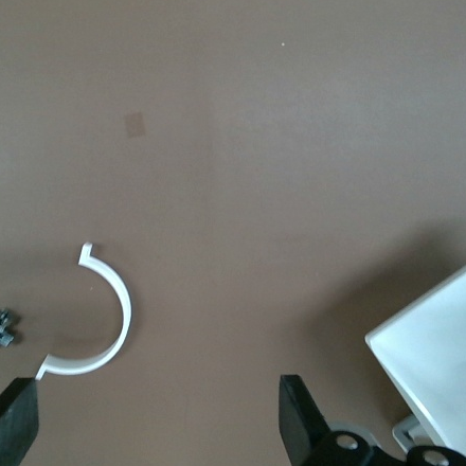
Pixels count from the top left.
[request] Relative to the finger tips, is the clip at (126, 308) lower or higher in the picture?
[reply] Higher.
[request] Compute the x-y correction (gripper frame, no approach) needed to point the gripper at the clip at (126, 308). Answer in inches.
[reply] 2.8 in left, then 3.0 in down.
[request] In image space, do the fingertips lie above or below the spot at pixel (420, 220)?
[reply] Below.
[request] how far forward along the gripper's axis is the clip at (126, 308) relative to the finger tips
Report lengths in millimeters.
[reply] Approximately 377 mm.
